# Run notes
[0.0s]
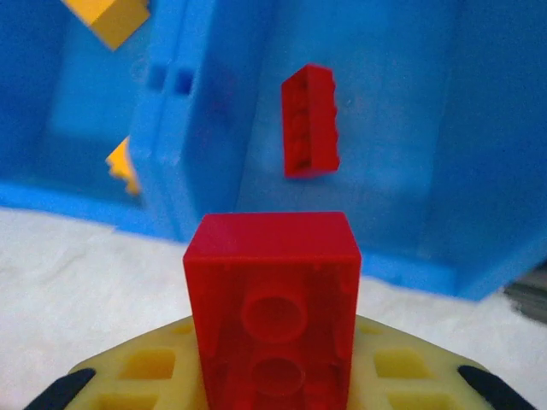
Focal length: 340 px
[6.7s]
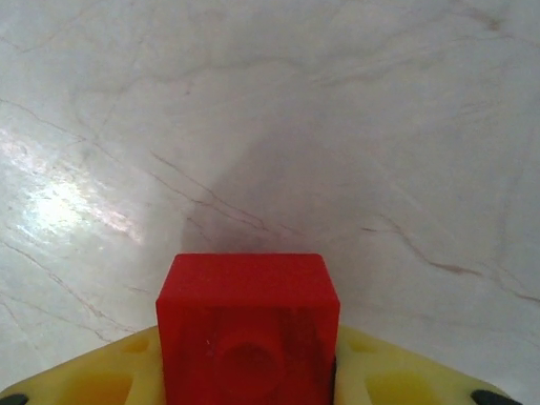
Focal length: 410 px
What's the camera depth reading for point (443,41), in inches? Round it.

roughly 3 inches

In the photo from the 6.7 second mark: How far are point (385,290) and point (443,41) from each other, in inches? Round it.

roughly 2 inches

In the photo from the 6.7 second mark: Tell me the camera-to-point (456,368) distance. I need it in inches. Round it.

roughly 4 inches

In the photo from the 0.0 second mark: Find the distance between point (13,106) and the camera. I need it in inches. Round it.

roughly 9 inches

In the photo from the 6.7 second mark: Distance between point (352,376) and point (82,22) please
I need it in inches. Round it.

roughly 3 inches

